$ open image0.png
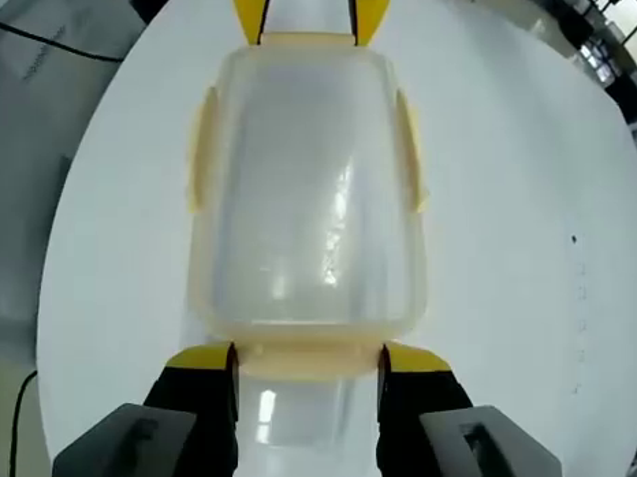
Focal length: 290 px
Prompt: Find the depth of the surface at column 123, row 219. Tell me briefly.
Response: 20 centimeters.

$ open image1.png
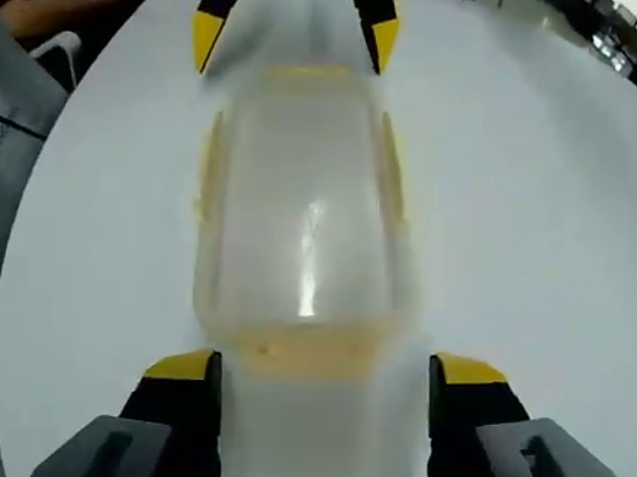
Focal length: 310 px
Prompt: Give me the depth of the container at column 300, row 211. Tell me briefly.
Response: Somewhere near 17 centimeters.

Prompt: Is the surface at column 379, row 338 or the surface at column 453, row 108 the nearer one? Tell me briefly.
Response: It looks like the surface at column 379, row 338 is nearer.

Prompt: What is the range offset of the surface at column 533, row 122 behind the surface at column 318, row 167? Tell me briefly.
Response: 4 centimeters more distance.

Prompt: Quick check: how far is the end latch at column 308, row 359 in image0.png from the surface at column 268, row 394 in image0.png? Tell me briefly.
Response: I'd say 11 centimeters.

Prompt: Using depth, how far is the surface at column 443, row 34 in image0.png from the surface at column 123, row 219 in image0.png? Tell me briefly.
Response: 48 centimeters

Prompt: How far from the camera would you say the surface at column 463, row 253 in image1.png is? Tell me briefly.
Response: Maybe 17 centimeters.

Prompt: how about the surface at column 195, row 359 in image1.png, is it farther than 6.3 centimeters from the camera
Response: Yes

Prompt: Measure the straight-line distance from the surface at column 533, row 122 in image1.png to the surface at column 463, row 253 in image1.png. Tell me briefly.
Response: Estimated: 17 centimeters.

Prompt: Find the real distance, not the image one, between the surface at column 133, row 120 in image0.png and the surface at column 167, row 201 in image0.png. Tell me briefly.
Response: approx 10 centimeters

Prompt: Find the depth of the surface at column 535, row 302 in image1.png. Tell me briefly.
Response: The surface at column 535, row 302 in image1.png sits about 16 centimeters away.

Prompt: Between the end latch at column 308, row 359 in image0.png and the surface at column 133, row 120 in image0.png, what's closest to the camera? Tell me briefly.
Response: It's the end latch at column 308, row 359 in image0.png.

